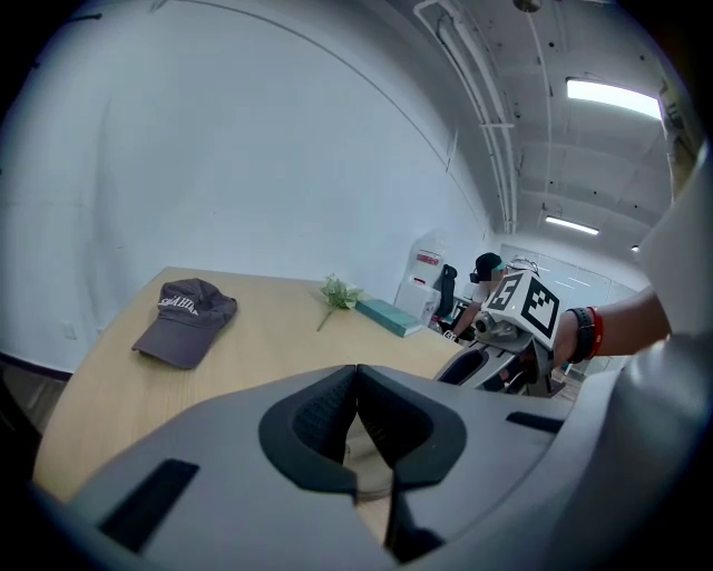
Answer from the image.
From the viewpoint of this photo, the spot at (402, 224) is 146 cm away.
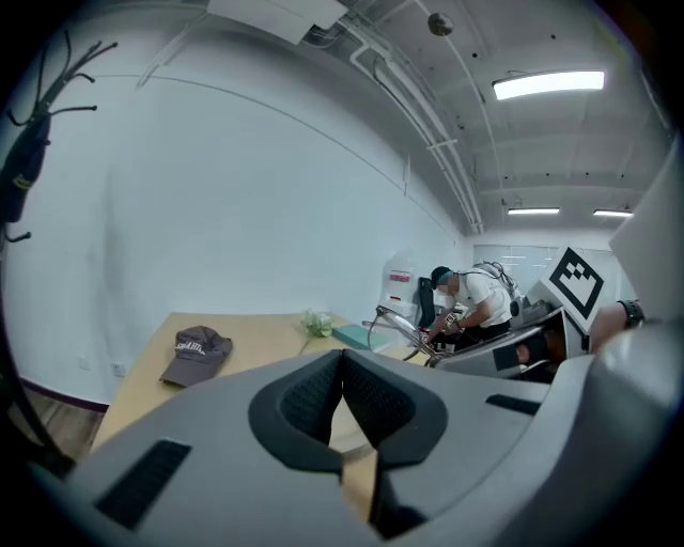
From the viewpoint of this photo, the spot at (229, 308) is 87 cm away.
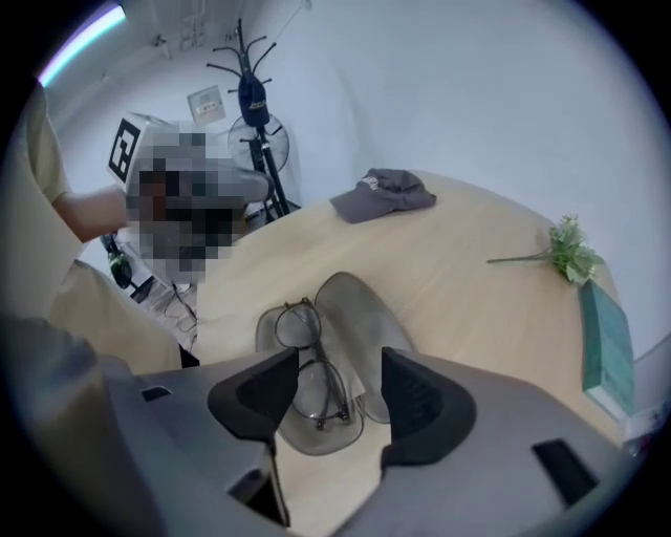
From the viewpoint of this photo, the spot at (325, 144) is 126 cm away.
